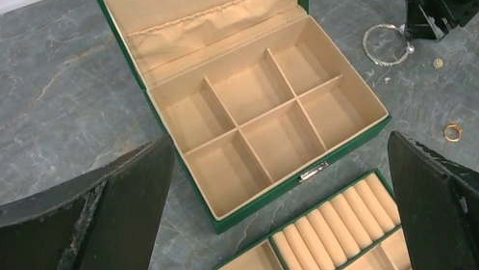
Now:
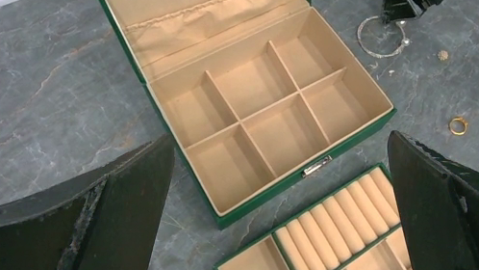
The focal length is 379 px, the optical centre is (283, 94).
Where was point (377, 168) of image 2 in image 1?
[372, 174]
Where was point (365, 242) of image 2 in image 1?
[361, 247]
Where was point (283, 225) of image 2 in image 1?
[279, 229]
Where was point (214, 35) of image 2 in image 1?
[213, 42]
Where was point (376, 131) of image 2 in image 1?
[372, 137]
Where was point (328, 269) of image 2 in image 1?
out of view
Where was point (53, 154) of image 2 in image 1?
[53, 159]
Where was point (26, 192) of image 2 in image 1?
[26, 196]
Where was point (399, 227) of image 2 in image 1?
[395, 231]
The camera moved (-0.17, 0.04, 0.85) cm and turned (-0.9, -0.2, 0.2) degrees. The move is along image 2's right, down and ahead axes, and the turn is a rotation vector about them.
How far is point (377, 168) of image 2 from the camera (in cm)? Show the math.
Match in image 1: (372, 174)
Lens distortion: small
Without the rotation = (372, 174) rotated by (0.9, 0.2, -0.2) degrees = (373, 168)
Disparity in x = 373 - 377 = -4 px, too small to triangulate
Depth by eye ~ 43.3 cm
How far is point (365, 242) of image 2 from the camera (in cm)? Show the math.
Match in image 1: (361, 247)
Lens distortion: small
Without the rotation = (361, 247) rotated by (0.9, 0.2, -0.2) degrees = (362, 240)
Disparity in x = 362 - 365 = -3 px, too small to triangulate
Depth by eye ~ 39.7 cm
